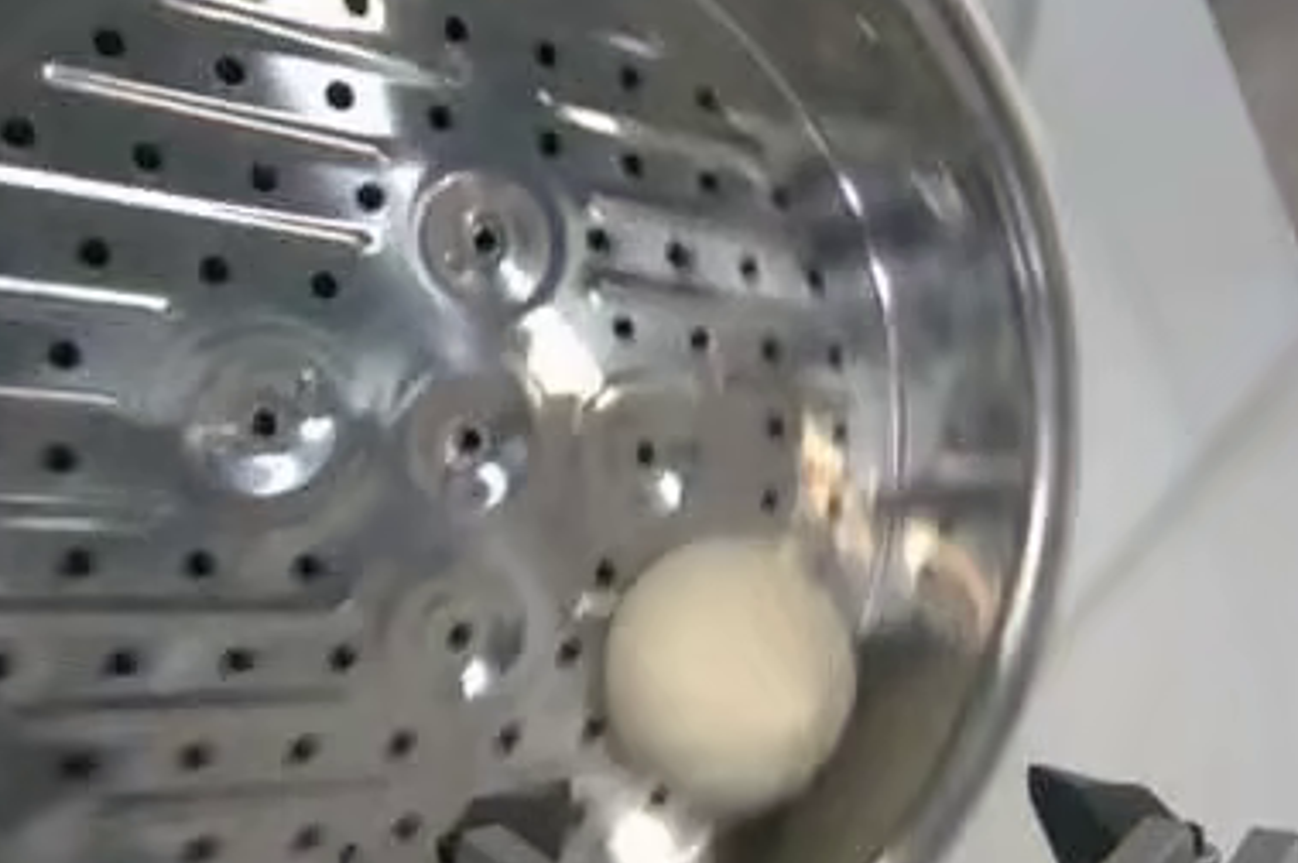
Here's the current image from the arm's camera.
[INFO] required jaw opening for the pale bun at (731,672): 6.8 cm.
